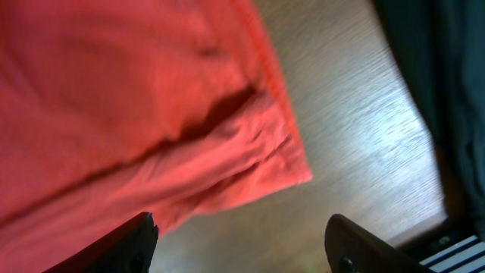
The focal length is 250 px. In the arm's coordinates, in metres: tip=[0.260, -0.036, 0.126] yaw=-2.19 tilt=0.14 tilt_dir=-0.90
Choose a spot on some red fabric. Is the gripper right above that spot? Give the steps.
Red fabric: at (148, 125)
Where the gripper would land: (235, 132)
Error right in the image: about -0.077 m
Error up in the image: about 0.005 m
Image right, in the arm's axes = (cos(yaw), sin(yaw)) = (cos(-2.19), sin(-2.19)) = (-0.580, -0.814)
Image up, in the arm's axes = (-sin(yaw), cos(yaw)) = (0.814, -0.580)
Move = error right * image right + error up * image up = -0.077 * (-0.580, -0.814) + 0.005 * (0.814, -0.580) = (0.049, 0.060) m
New position = tip + move = (0.260, -0.036) + (0.049, 0.060) = (0.309, 0.024) m
Length of the move = sqrt(0.049^2 + 0.060^2) = 0.077 m
Lined up (within 0.02 m)? 0.077 >= 0.02, so no
